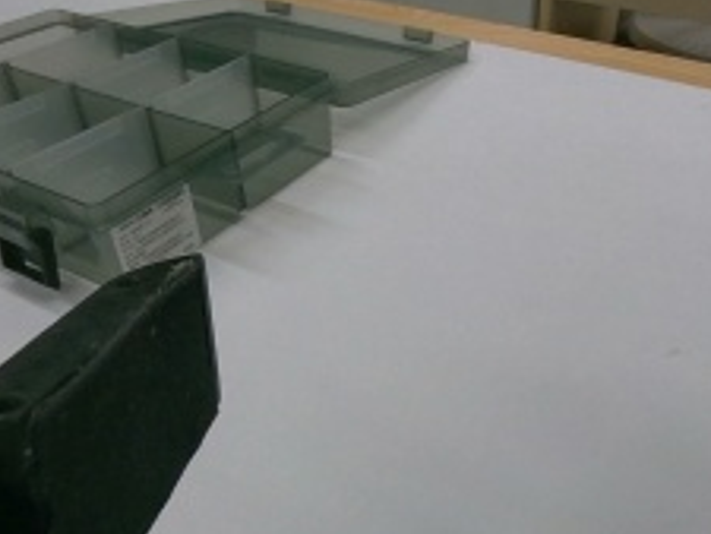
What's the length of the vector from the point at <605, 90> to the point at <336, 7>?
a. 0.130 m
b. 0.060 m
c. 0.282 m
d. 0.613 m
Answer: c
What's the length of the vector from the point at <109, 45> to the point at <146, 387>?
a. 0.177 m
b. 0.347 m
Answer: b
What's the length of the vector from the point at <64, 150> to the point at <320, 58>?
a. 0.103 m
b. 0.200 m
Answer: b
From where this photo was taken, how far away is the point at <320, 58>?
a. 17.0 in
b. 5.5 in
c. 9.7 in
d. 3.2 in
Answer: a
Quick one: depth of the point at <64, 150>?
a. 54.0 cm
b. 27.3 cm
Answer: b
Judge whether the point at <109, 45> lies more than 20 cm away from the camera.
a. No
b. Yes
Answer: b
